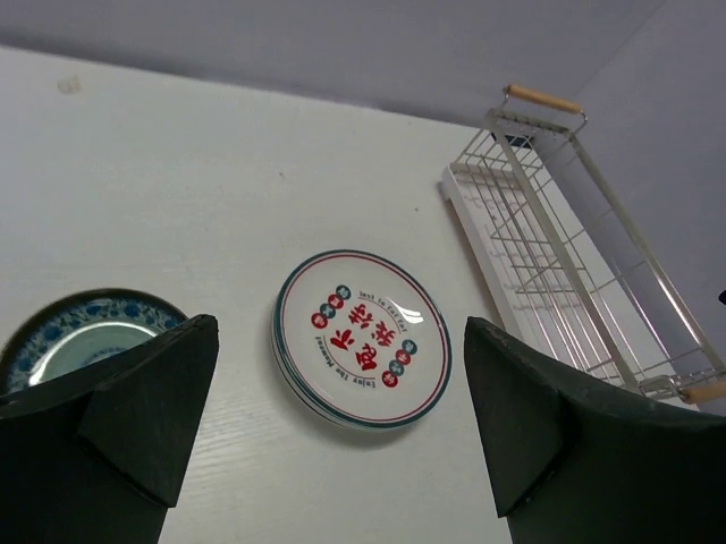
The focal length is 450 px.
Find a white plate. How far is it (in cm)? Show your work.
Pixel: (364, 346)
Opposite edges: (287, 280), (438, 397)
Span in the image = √((438 − 287)² + (397 − 280)²) = 191 px
Physical span ≈ 19.4 cm
Distance from the camera = focal length × physical span ÷ span in the image = 450 × 19.4 ÷ 191 = 45.7 cm
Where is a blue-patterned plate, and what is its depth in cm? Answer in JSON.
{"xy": [86, 328], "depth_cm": 36.6}
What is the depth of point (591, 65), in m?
0.84
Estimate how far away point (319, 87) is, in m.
0.70
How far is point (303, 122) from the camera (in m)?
0.66
